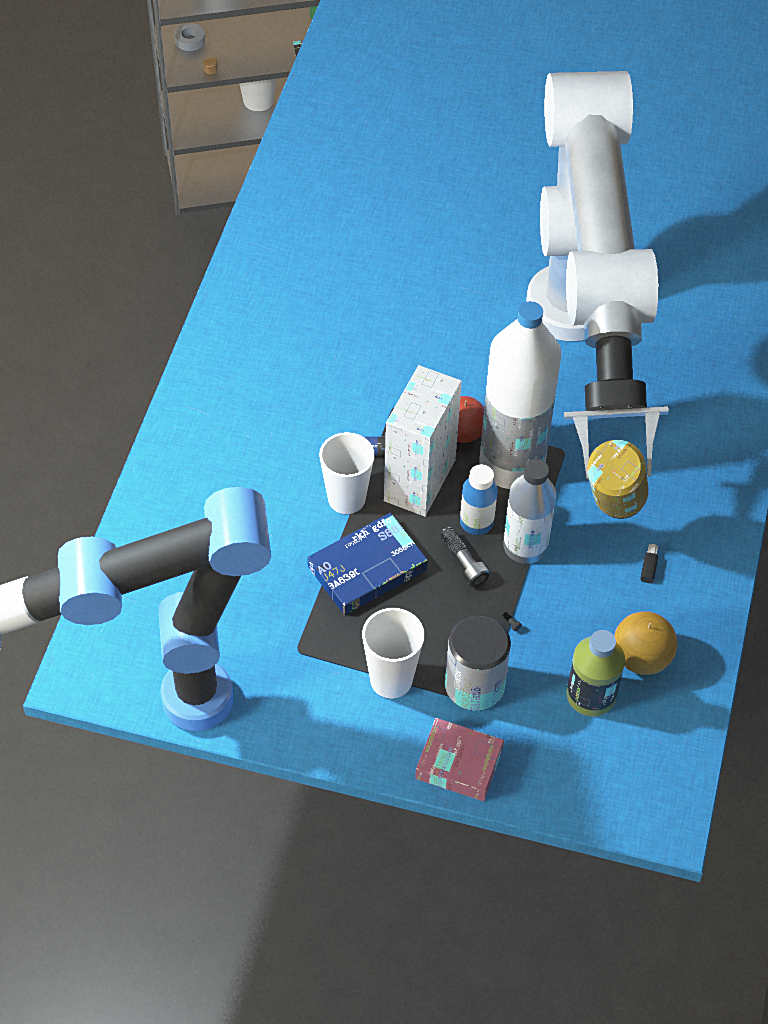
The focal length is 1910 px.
> Estimate how far from the lens the box near (x=421, y=440) is.
2.37 meters
> How far does the camera sit from the plug near (x=649, y=564)?
2.45 meters
> Could you estimate how far the cup near (x=346, y=470) is from the camera?
2.50 meters
> Which object, the surface at (x=505, y=427) or the surface at (x=413, y=189), has more distance to the camera?
the surface at (x=413, y=189)
> Depth check: is the surface at (x=647, y=121) in front of the bolt near (x=465, y=558) from the camera's point of view?
nope
